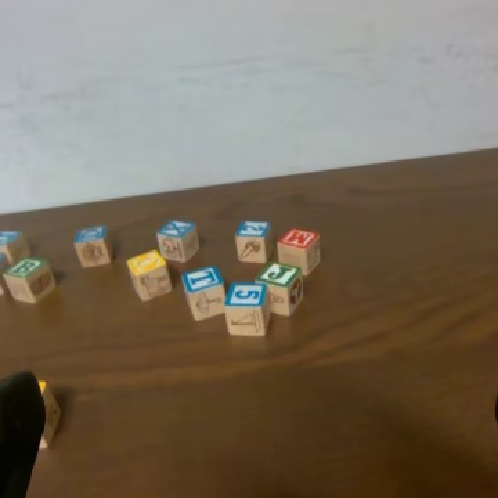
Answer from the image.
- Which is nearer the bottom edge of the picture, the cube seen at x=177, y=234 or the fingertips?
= the fingertips
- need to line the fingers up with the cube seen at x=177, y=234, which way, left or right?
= left
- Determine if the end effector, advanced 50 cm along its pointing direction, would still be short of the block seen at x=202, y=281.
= no
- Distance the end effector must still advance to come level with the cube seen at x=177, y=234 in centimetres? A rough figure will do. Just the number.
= 34
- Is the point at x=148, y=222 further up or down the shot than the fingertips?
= up
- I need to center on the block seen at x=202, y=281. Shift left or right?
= left
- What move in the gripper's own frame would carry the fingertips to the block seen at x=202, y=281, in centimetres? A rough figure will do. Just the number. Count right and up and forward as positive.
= (-5, -11, 25)
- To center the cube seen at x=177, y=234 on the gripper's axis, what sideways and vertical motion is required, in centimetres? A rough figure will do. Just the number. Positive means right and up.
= (-8, -10)
